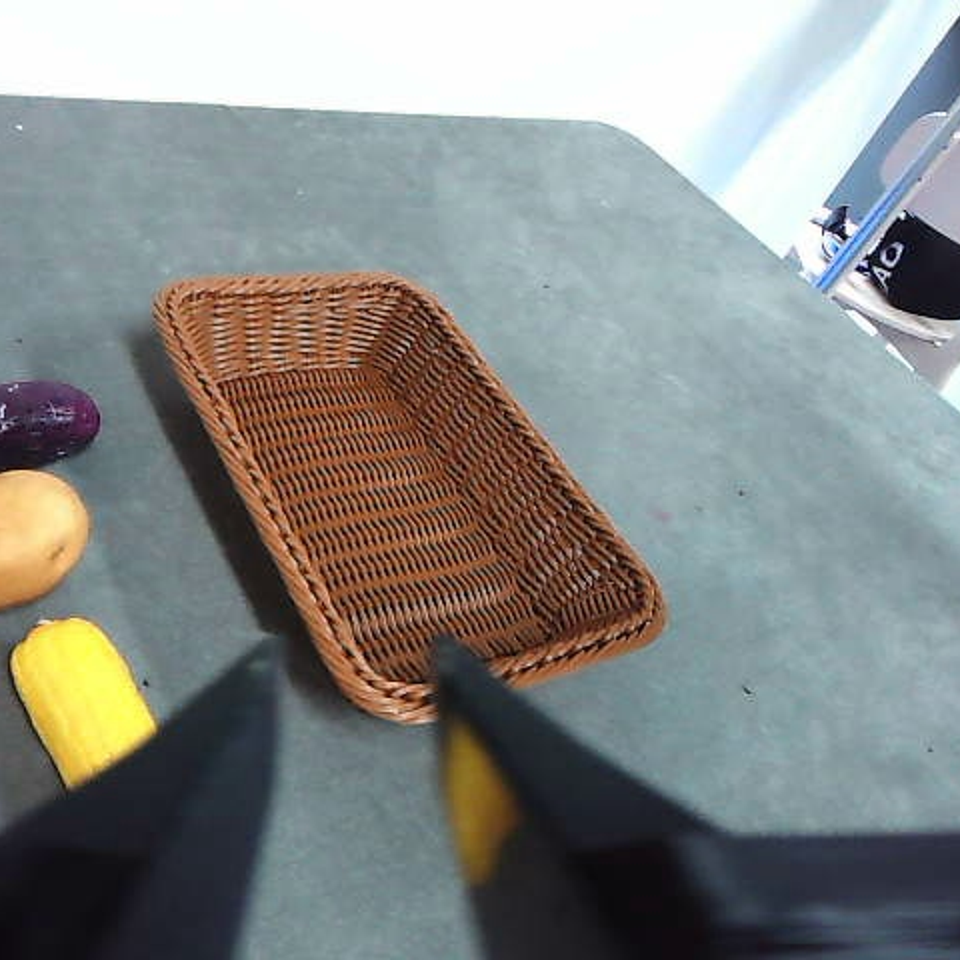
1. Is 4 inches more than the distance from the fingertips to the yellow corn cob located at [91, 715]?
no
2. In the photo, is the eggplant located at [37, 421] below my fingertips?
no
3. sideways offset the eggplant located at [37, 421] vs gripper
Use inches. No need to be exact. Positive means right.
-6
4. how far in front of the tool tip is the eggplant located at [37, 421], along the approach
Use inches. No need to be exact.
13
